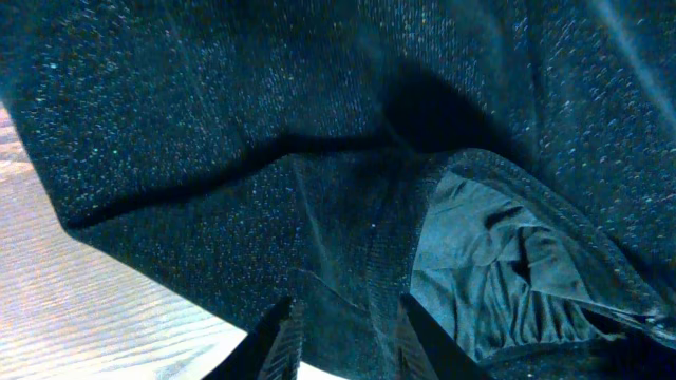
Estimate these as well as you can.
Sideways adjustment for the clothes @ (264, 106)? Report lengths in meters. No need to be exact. About 0.06 m to the left.
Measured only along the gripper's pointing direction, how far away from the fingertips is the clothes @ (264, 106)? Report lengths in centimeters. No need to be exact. That'd be 19 cm.
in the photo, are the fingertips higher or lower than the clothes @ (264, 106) In the photo, the fingertips appear lower than the clothes @ (264, 106).
